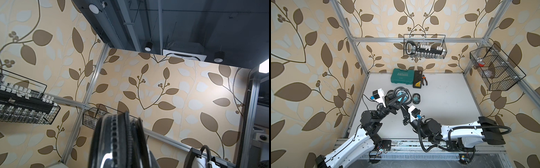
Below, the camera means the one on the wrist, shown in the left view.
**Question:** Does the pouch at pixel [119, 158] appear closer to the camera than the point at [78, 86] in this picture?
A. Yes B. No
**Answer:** A. Yes

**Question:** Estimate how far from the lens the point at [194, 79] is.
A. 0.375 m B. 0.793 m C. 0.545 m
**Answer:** B. 0.793 m

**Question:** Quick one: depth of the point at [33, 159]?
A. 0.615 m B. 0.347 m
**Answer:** A. 0.615 m

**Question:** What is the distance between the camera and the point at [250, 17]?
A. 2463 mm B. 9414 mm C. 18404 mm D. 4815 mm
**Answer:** A. 2463 mm

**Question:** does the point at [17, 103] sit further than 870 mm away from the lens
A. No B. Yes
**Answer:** A. No

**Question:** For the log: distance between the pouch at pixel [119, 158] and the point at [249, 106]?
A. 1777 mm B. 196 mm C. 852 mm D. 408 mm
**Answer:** C. 852 mm

